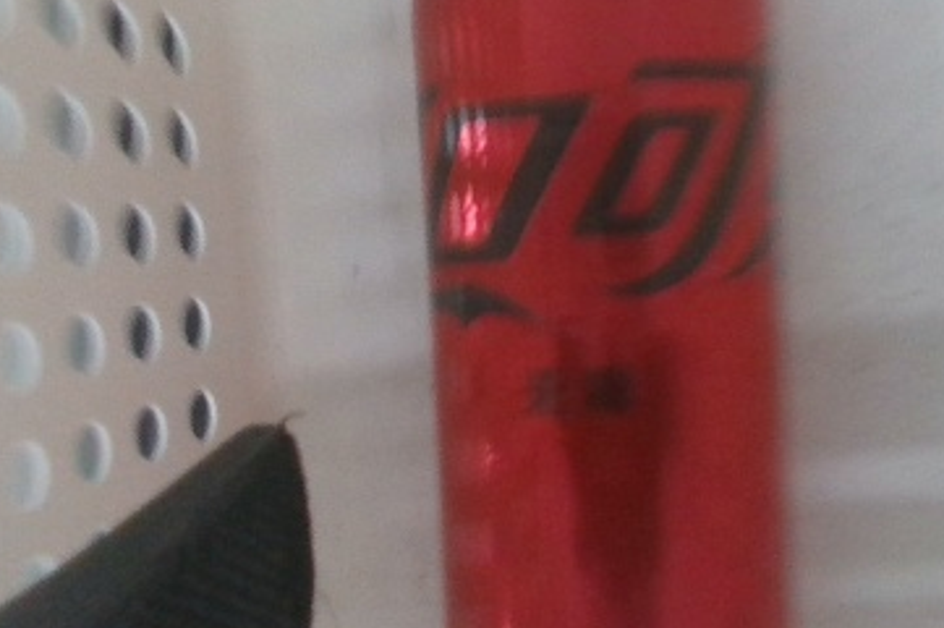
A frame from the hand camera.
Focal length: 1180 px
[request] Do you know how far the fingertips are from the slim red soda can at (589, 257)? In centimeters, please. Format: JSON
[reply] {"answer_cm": 5.8}
